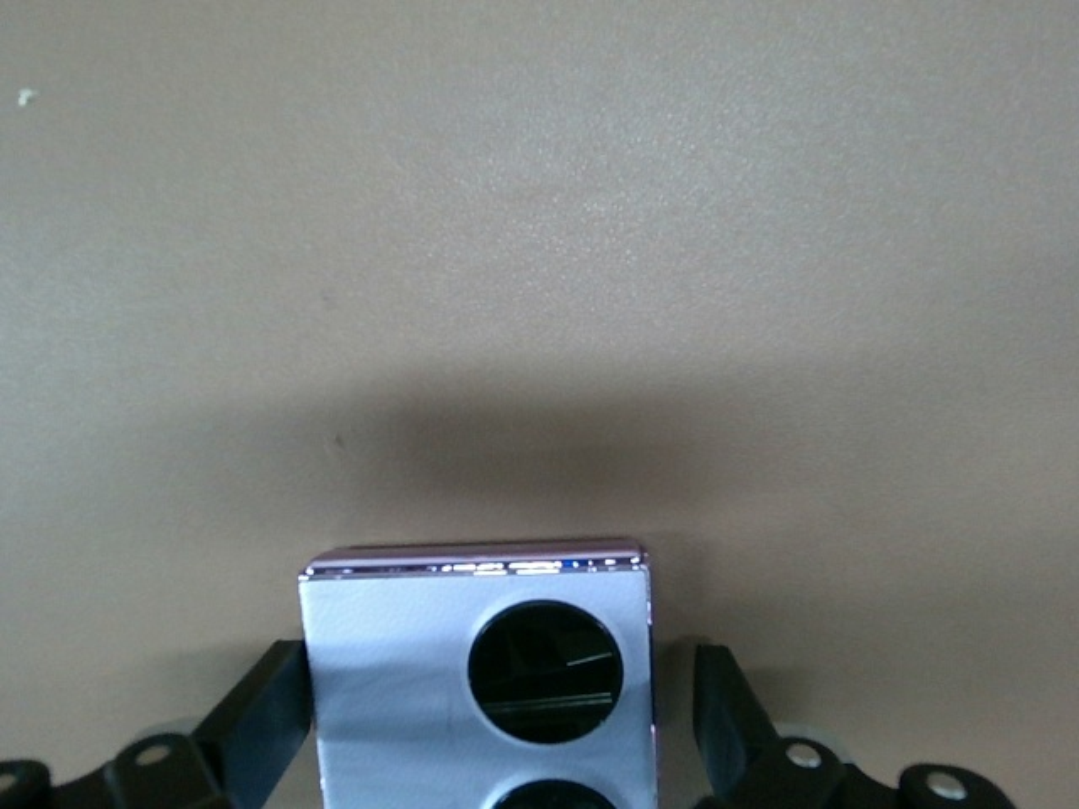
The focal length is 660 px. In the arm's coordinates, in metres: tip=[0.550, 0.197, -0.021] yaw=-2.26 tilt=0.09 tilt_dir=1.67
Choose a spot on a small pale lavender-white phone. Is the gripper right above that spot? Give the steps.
Small pale lavender-white phone: at (476, 664)
Where the gripper would land: (503, 658)
Gap right in the image ≈ -0.001 m
Gap up in the image ≈ 0.014 m
Image right, in the arm's axes = (cos(yaw), sin(yaw)) = (cos(-2.26), sin(-2.26)) = (-0.636, -0.772)
Image up, in the arm's axes = (-sin(yaw), cos(yaw)) = (0.772, -0.636)
Move = gap right × image right + gap up × image up = -0.001 × (-0.636, -0.772) + 0.014 × (0.772, -0.636) = (0.011, -0.008) m
Goal = tip + move = (0.550, 0.197) + (0.011, -0.008) = (0.561, 0.189) m
Length of the move = √(0.011² + (-0.008)²) = 0.014 m
Lined up (within 0.02 m)? 0.014 < 0.02, so yes
